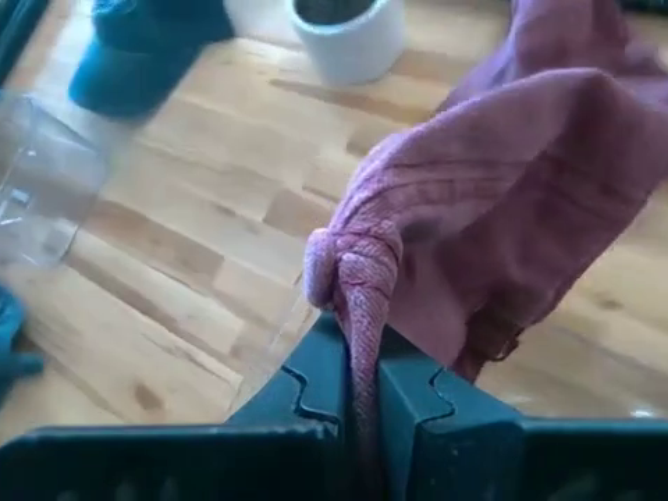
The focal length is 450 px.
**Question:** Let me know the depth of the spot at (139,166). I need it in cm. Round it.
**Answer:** 49 cm

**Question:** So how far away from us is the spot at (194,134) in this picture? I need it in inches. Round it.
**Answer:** 19 in

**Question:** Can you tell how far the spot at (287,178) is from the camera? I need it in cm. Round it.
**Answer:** 43 cm

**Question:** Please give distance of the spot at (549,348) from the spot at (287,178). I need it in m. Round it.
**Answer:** 0.27 m

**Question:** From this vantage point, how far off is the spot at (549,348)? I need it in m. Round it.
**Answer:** 0.34 m

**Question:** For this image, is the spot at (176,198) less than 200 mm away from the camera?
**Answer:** no

